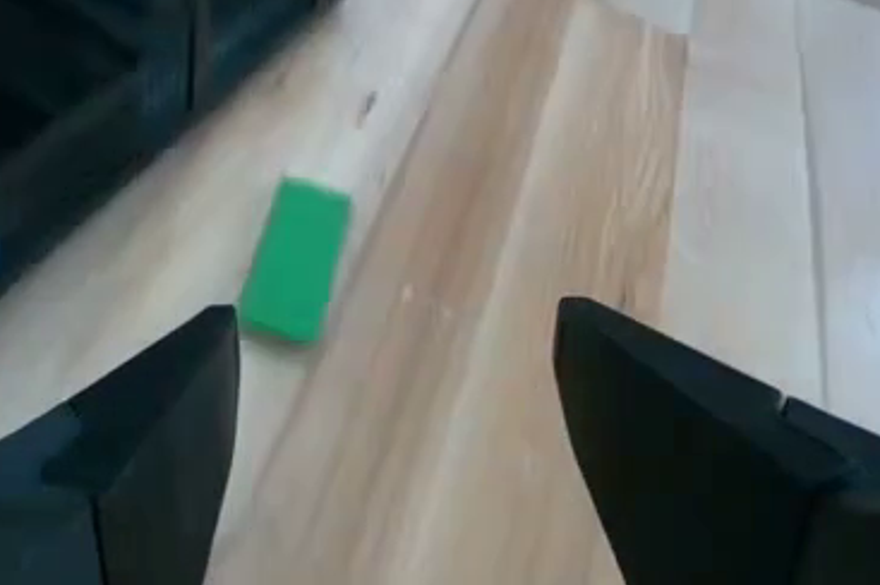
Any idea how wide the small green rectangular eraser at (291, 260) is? Approximately 0.019 metres
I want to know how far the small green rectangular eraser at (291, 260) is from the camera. Approximately 0.186 metres
